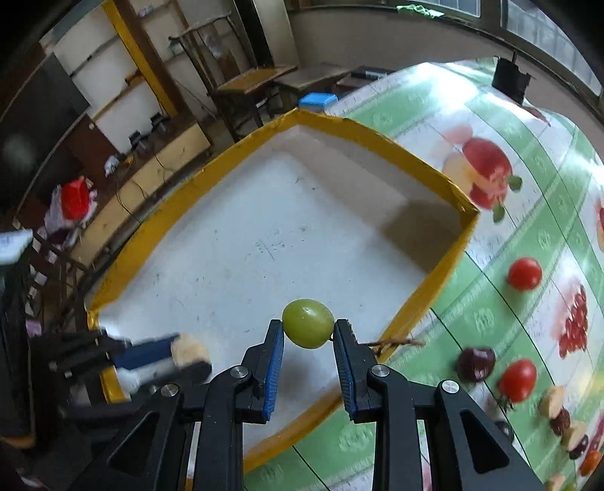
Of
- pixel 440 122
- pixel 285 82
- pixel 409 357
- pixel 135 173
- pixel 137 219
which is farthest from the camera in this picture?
pixel 137 219

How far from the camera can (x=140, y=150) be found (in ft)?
3.929

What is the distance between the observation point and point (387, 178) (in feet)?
0.513

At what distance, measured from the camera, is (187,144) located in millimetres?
1252

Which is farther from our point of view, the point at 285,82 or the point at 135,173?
the point at 135,173

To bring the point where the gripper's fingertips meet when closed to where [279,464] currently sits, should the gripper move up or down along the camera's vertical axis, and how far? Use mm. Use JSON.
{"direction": "down", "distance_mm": 99}

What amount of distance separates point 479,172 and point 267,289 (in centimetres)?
20.7

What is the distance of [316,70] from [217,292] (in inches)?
52.02

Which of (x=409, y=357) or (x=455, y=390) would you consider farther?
(x=409, y=357)

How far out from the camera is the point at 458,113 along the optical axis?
157mm

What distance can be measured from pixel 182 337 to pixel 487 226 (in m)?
0.255

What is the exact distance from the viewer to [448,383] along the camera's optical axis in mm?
64

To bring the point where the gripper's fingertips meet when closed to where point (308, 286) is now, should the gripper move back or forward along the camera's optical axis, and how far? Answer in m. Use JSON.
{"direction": "forward", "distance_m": 0.028}

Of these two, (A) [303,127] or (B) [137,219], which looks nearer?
(A) [303,127]

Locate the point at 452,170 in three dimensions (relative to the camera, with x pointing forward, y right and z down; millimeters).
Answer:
(157, 127, -84)

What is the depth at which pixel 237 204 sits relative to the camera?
0.628 feet

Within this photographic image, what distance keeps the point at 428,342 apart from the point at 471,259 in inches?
2.95

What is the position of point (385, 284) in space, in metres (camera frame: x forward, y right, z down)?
(0.148, 0.054, 0.011)

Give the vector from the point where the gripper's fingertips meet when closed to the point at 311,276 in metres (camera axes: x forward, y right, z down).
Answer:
(0.030, 0.004, -0.031)

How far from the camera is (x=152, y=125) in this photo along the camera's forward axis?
117.8 cm

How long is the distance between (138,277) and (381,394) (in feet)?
0.722

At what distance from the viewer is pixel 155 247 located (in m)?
0.180

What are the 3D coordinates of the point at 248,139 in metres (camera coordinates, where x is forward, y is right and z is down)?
(0.174, -0.047, -0.110)

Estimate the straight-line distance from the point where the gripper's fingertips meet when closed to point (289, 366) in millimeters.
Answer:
32

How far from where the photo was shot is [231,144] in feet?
4.651

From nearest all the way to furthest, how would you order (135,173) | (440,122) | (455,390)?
(455,390)
(440,122)
(135,173)

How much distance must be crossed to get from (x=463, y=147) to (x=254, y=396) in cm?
23.9
